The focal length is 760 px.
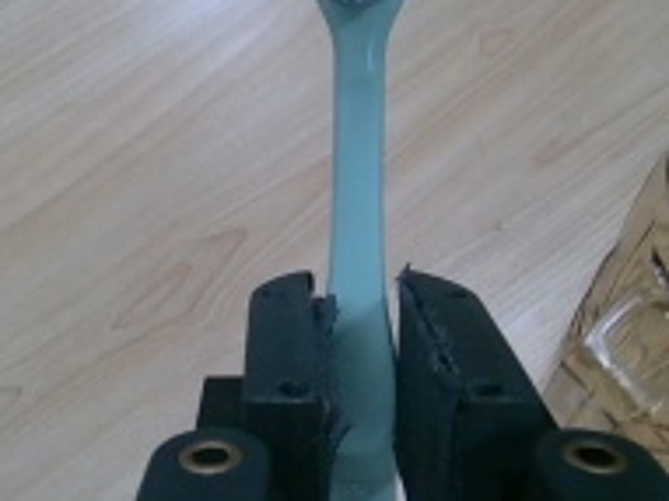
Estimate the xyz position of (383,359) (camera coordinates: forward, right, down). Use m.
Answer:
(0.097, 0.006, 0.014)

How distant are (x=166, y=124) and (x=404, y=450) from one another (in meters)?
0.25

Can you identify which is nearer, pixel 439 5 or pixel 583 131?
pixel 583 131

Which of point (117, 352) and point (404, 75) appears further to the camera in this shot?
point (404, 75)

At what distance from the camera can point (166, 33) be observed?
0.35 meters

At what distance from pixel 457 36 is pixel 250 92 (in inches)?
3.83

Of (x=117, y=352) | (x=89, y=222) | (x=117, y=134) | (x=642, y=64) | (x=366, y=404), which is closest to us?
(x=366, y=404)

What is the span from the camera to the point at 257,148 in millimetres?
315

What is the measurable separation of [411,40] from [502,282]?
128mm

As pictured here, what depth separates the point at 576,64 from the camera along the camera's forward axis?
0.34 metres

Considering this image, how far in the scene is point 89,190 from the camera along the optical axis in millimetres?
302

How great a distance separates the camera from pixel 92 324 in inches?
10.63

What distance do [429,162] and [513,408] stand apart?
9.53 inches

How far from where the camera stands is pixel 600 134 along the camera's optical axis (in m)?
0.32

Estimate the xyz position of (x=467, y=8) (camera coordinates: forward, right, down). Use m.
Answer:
(0.361, 0.060, -0.111)

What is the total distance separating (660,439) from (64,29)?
30.0cm

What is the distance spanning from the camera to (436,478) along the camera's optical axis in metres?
0.08

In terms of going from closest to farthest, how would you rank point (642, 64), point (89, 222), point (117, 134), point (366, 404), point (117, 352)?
point (366, 404)
point (117, 352)
point (89, 222)
point (117, 134)
point (642, 64)

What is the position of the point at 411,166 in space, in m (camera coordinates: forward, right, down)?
(0.312, 0.030, -0.033)

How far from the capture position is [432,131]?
0.32 metres

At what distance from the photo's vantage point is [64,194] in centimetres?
30.1

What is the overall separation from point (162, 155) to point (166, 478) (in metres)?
0.26

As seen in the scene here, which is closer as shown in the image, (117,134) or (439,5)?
(117,134)
